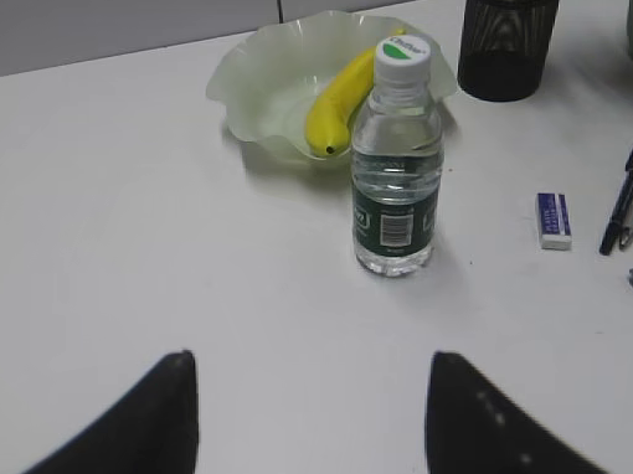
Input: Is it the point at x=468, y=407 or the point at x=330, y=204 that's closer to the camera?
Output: The point at x=468, y=407 is closer.
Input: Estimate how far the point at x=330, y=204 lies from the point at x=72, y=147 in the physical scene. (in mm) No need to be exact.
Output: Roughly 264 mm.
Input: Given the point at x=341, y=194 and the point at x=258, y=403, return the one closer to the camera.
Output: That would be the point at x=258, y=403.
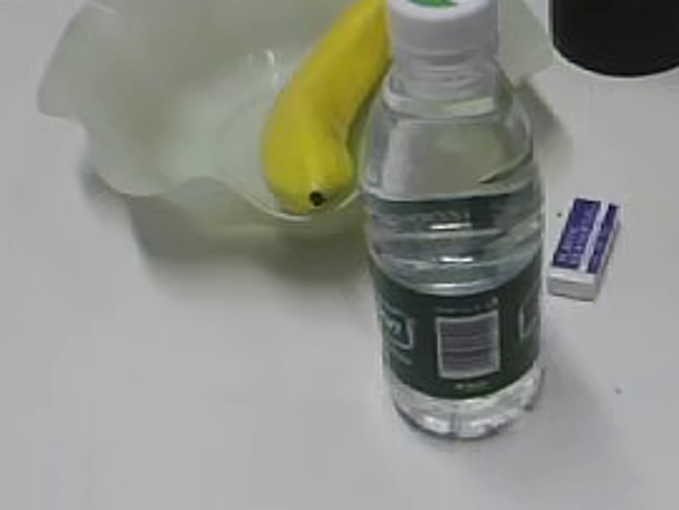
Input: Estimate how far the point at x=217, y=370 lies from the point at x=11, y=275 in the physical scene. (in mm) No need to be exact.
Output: Roughly 110 mm.
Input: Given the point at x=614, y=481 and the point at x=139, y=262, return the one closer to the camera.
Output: That would be the point at x=614, y=481.
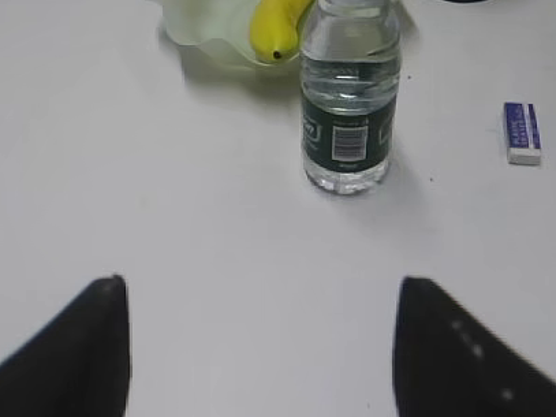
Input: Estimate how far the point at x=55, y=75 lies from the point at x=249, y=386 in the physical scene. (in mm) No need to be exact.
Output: Roughly 313 mm.
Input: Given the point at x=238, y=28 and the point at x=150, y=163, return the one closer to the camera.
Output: That would be the point at x=150, y=163.
